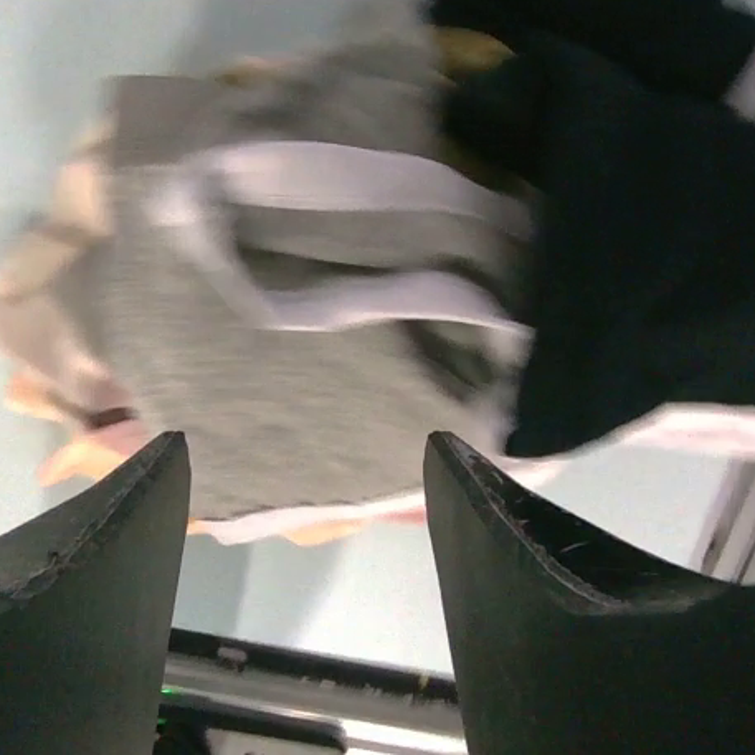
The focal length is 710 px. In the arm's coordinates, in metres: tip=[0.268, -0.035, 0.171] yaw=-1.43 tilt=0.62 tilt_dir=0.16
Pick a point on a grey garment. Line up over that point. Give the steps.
Grey garment: at (306, 412)
Going straight down, the gripper lands at: (310, 354)
Offset right in the image ≈ -0.001 m
Offset up in the image ≈ -0.022 m
Image right, in the arm's axes = (cos(yaw), sin(yaw)) = (cos(-1.43), sin(-1.43)) = (0.140, -0.990)
Image up, in the arm's axes = (-sin(yaw), cos(yaw)) = (0.990, 0.140)
Move = offset right × image right + offset up × image up = -0.001 × (0.140, -0.990) + (-0.022) × (0.990, 0.140) = (-0.022, -0.002) m
Target = tip + move = (0.268, -0.035) + (-0.022, -0.002) = (0.246, -0.037) m
Distance to move = √((-0.022)² + (-0.002)²) = 0.022 m
Lined up before the move (within 0.02 m)? 0.022 ≥ 0.02, so no
